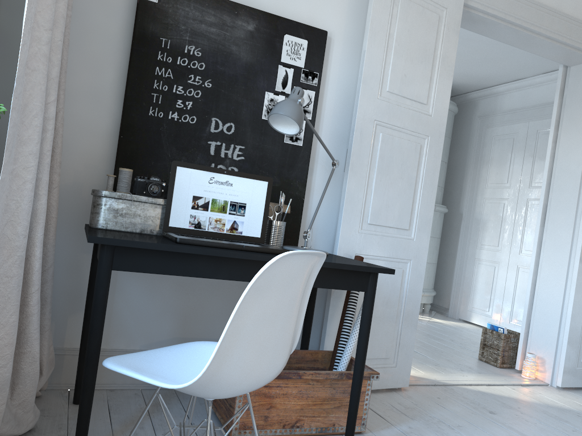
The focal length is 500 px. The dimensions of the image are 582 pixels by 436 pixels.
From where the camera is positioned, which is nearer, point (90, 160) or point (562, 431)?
point (90, 160)

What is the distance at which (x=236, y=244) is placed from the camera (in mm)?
1854

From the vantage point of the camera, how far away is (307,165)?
2.64 m

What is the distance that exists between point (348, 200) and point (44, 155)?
150 centimetres

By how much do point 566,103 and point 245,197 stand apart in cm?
282

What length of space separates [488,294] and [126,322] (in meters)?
4.48

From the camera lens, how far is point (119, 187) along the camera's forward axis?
6.84 ft

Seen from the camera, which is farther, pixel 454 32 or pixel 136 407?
pixel 454 32

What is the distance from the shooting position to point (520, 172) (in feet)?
18.0

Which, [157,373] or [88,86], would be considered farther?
[88,86]

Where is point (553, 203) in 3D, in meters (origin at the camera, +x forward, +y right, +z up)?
(3.71, 1.93, 0.17)

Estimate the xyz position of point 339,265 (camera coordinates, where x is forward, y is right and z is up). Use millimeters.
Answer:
(1933, 186, -146)

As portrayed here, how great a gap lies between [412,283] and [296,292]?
5.68ft

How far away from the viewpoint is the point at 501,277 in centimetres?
556

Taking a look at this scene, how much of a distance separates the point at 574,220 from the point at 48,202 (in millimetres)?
3336

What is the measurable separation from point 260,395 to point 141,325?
0.74 meters

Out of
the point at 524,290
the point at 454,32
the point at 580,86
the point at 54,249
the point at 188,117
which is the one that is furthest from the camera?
the point at 524,290

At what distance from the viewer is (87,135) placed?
2.27 m

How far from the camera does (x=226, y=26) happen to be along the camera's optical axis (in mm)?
2430

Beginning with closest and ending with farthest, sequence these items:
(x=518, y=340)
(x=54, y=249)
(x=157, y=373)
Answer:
(x=157, y=373) → (x=54, y=249) → (x=518, y=340)

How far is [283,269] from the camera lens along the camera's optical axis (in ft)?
4.09

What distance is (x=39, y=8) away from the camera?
57.3 inches

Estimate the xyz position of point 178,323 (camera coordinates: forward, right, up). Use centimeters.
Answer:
(249, -55, -48)
